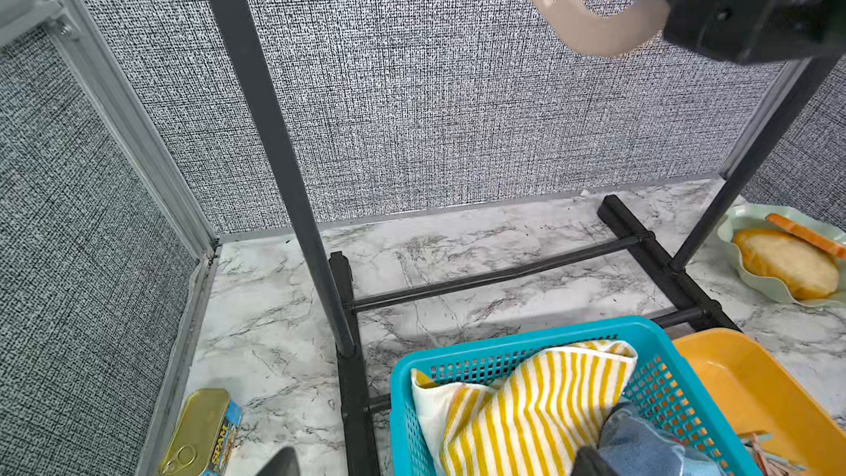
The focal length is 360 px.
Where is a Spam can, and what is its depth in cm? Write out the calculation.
Pixel: (203, 439)
Endpoints: (175, 428), (231, 449)
Apparent size = sqrt((231 - 175)**2 + (449 - 428)**2) = 60 px
Real size ~ 6.7 cm
Depth = focal length * real size / apparent size = 360 * 6.7 / 60 = 40.2 cm
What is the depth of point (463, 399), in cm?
41.2
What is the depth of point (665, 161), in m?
0.798
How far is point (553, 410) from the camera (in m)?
0.409
